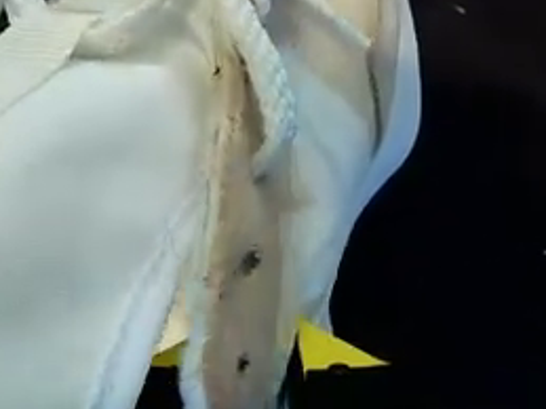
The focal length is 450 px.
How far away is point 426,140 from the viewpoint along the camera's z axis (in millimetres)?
149

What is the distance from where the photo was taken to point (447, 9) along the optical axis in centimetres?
14.1

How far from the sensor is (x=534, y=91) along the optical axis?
0.442 feet

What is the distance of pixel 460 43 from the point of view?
141 mm

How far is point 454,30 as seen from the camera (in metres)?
0.14

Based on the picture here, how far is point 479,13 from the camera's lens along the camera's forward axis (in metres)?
0.14
